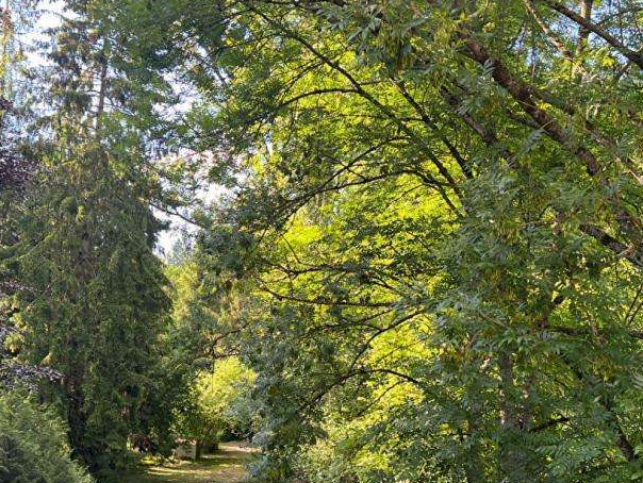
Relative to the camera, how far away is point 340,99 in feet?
23.6

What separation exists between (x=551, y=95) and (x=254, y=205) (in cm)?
265

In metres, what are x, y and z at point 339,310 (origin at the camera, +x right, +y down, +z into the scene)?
(0.16, 0.65, 6.58)

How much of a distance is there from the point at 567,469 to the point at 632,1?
14.0 feet

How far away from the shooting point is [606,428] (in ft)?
11.7

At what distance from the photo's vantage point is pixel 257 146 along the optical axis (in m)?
6.75

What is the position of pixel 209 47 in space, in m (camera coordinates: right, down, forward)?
(-0.96, -1.65, 5.95)

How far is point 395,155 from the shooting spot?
6.98m

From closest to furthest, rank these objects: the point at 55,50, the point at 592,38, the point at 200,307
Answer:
the point at 592,38 → the point at 55,50 → the point at 200,307

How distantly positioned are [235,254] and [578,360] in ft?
9.49

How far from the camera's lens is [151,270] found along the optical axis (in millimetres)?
18785

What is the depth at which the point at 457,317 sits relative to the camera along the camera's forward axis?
3434 mm

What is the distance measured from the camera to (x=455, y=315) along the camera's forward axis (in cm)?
357

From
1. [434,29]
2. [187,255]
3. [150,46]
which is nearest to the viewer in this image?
[434,29]

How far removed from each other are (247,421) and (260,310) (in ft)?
3.88

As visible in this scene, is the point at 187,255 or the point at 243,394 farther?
the point at 187,255

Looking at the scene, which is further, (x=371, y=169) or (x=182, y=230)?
(x=182, y=230)

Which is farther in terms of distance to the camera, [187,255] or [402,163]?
[187,255]

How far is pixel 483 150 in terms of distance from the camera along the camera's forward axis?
536cm

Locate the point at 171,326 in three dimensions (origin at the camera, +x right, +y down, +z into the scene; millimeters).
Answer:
(-4713, 2663, 21695)

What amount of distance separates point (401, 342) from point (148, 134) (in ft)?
11.2

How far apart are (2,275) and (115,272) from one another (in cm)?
905

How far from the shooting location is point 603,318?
3.83 m
